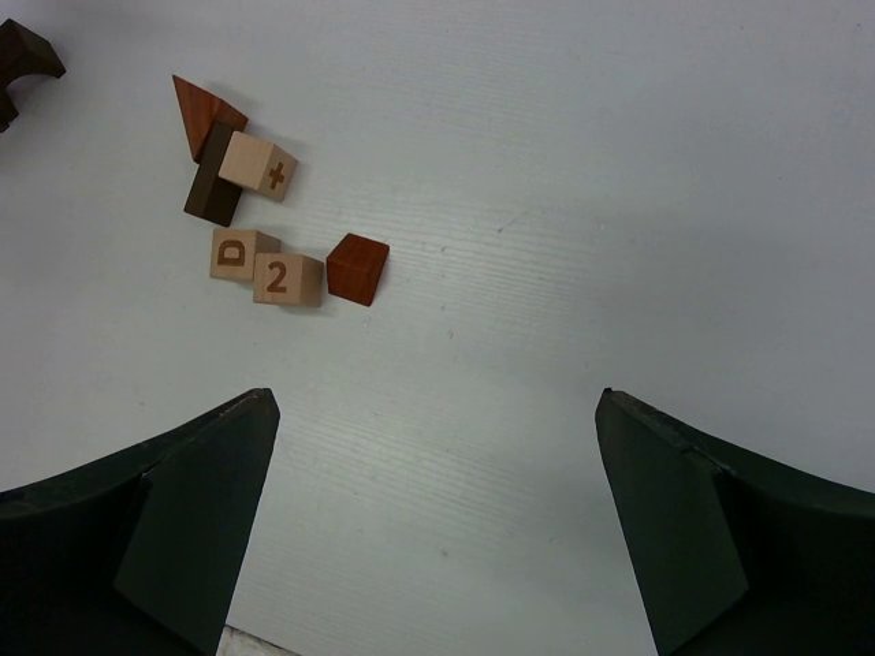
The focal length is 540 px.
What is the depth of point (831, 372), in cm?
28.1
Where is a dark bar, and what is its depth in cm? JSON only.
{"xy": [209, 192], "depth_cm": 32.5}
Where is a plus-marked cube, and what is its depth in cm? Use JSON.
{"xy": [257, 166], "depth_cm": 31.8}
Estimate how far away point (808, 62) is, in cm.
28.7
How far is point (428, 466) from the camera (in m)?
0.324
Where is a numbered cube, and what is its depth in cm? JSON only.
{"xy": [287, 278], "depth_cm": 31.2}
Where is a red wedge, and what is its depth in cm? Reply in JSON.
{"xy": [205, 107], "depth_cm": 32.6}
